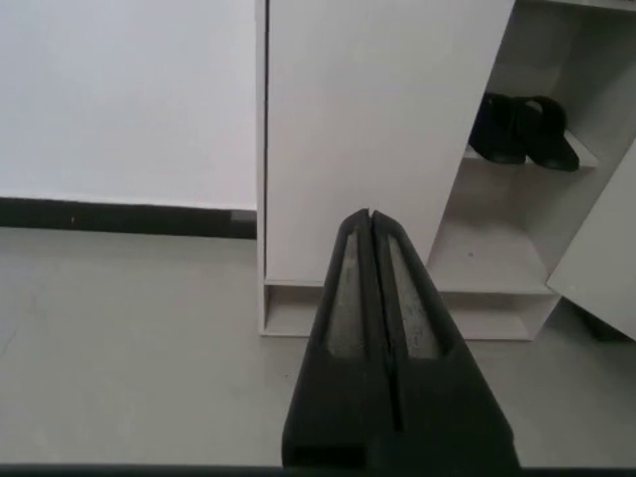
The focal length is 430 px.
What is the distance between the camera and the floor @ (72, 345)?
A) 59.1cm
B) 101.6cm
C) 34.4cm
Answer:
A) 59.1cm
Using depth, how far is the floor @ (72, 345) from the point at (54, 243)?
A) 20.8cm
B) 45.3cm
Answer:
A) 20.8cm
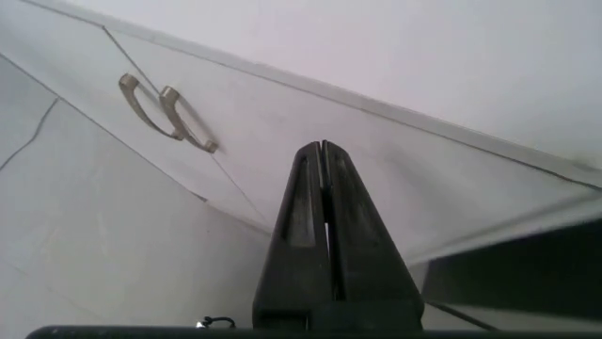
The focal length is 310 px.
What is the distance between the camera and the point at (56, 317)?
A) 75.9cm
B) 35.5cm
C) 16.6cm
Answer:
A) 75.9cm
Using depth, how far is the point at (122, 153) from the point at (56, 317)?
A) 66.0cm
B) 44.4cm
Answer:
B) 44.4cm
